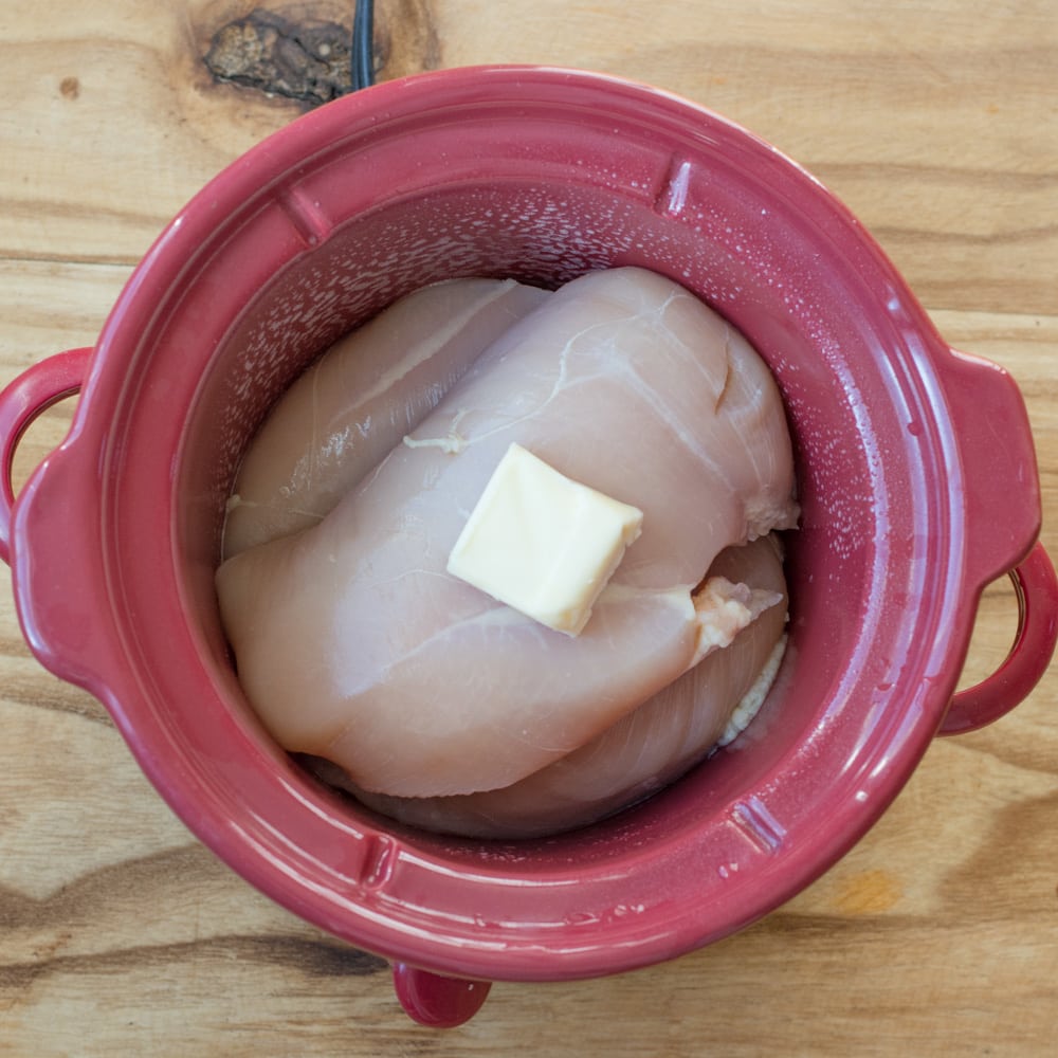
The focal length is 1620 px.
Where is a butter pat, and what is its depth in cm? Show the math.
Location: (543, 542)
Edge pixels: (471, 514), (615, 569)
Size in the image = √((615 - 471)² + (569 - 514)²) = 154 px
Real size ≈ 4.2 cm
Distance from the camera = focal length · real size / size in the image = 1620 · 4.2 / 154 = 44.2 cm
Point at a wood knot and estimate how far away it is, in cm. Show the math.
Location: (284, 55)
Edge pixels: (210, 46), (348, 64)
Size in the image = √((348 - 210)² + (64 - 46)²) = 139 px
Real size ≈ 4.8 cm
Distance from the camera = focal length · real size / size in the image = 1620 · 4.8 / 139 = 55.9 cm
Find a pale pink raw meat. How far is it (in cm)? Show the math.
Location: (462, 650)
Edge pixels: (289, 747), (750, 349)
Size in the image = √((750 - 289)² + (747 - 349)²) = 609 px
Real size ≈ 17.7 cm
Distance from the camera = focal length · real size / size in the image = 1620 · 17.7 / 609 = 47.1 cm
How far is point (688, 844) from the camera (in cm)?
44.0
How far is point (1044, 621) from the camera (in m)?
0.493
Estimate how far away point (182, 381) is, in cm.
43.6
